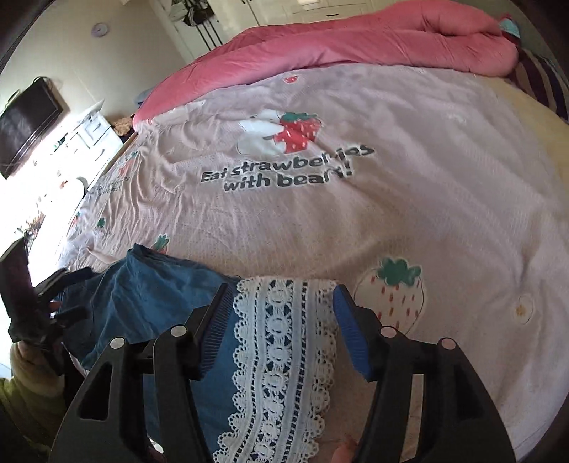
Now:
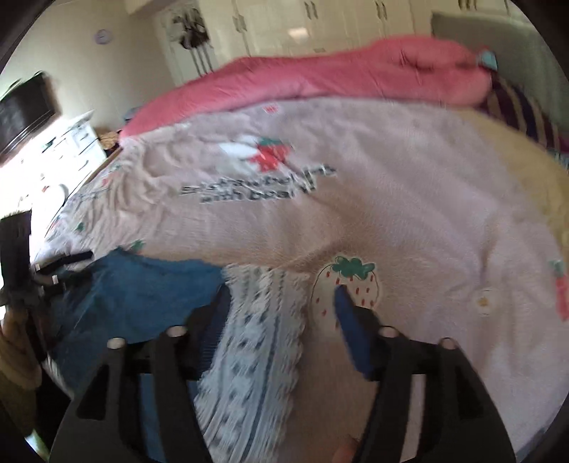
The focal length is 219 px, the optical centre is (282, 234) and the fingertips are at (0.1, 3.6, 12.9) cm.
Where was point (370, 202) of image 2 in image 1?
[412, 190]
